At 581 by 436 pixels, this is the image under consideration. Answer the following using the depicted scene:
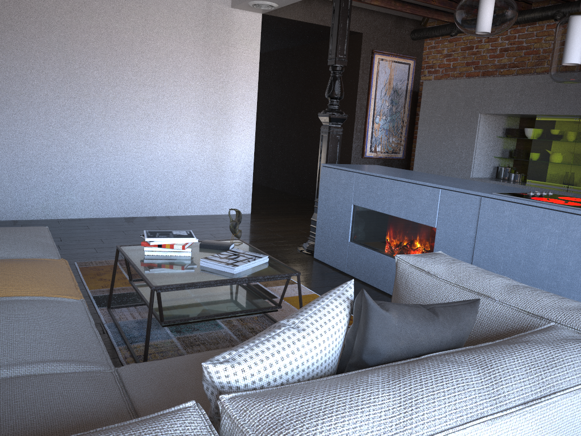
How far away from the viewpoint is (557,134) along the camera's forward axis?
5199 mm

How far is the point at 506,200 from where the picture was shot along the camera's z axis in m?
2.73

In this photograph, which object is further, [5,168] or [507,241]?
[5,168]

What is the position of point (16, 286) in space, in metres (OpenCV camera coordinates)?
(-1.14, 0.27, 2.09)

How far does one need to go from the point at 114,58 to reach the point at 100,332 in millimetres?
3592

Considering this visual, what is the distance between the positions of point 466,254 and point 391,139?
4519 millimetres

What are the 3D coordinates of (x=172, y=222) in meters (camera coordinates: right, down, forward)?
(-1.30, 0.02, 5.53)

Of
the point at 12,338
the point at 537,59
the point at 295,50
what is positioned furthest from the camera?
the point at 295,50

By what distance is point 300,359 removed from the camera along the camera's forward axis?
106cm

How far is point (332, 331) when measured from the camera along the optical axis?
115 cm

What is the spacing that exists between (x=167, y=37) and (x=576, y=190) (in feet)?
15.0

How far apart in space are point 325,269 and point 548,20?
4.01 metres

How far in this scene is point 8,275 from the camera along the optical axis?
86.5 inches

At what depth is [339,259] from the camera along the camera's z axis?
4094 mm

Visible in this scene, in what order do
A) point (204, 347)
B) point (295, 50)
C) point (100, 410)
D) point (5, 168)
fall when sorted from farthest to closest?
point (295, 50) → point (5, 168) → point (204, 347) → point (100, 410)

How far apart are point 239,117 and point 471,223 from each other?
3.79 metres

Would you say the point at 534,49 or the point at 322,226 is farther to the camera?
the point at 534,49

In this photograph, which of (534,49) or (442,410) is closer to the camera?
(442,410)

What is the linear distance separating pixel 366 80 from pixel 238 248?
4.66 m

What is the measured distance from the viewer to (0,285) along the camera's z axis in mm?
2071

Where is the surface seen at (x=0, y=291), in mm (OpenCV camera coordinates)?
(-1165, 282, 2019)

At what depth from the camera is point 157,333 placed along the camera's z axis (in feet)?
8.75

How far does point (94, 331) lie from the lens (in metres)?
1.82
